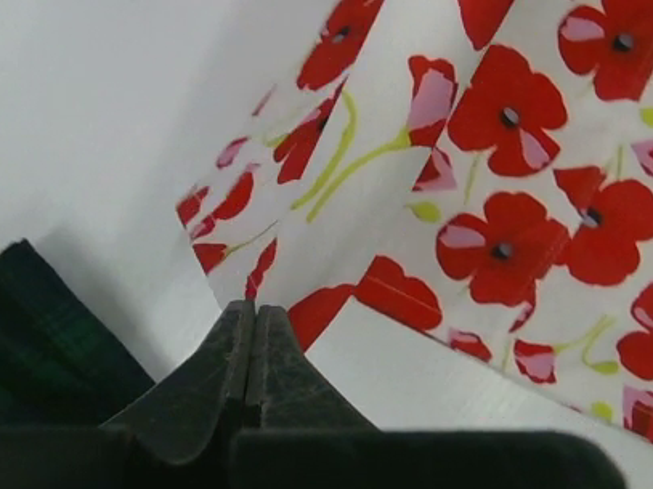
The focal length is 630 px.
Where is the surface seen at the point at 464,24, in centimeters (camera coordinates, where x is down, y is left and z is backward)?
(-6.2, -3.9, -18.1)

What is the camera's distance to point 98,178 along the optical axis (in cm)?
33.2

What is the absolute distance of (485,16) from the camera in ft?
0.607

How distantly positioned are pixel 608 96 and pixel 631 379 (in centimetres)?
14.3

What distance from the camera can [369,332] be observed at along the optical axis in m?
0.332

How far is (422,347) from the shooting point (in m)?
0.332

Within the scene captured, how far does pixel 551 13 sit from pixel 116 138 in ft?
0.764

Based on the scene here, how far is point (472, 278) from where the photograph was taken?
12.93 inches

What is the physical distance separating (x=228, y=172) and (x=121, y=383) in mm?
120

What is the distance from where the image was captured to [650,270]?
32.6 centimetres

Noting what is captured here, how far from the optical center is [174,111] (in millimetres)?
330

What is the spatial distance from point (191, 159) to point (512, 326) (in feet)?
0.619

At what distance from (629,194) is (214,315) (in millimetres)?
221

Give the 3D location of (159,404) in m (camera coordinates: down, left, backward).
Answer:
(0.022, 0.023, -0.085)

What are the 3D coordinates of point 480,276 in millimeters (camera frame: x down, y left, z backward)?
(17, -78, -328)

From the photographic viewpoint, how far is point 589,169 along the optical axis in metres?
0.324

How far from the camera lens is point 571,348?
0.330 metres

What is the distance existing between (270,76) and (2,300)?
0.174m
